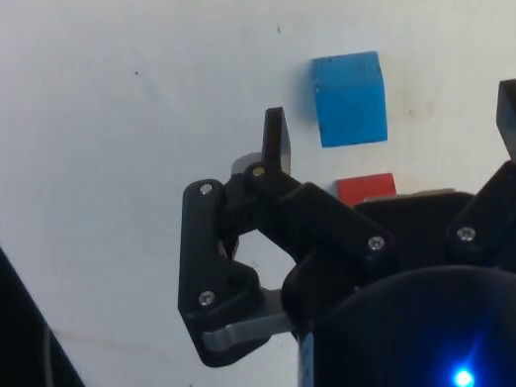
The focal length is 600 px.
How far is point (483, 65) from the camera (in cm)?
46.0
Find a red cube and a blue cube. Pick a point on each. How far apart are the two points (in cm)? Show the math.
Red cube: pixel (366, 189), depth ~ 50.9 cm
Blue cube: pixel (348, 98), depth ~ 41.4 cm
Gap in the image plane ~ 6.5 cm
Depth gap = 50.9 - 41.4 = 9.5 cm
Total distance = sqrt(gap in the image plane**2 + depth gap**2) = sqrt(6.5**2 + 9.5**2) = 11.5 cm
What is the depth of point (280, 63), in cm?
45.2
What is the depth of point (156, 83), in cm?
46.0
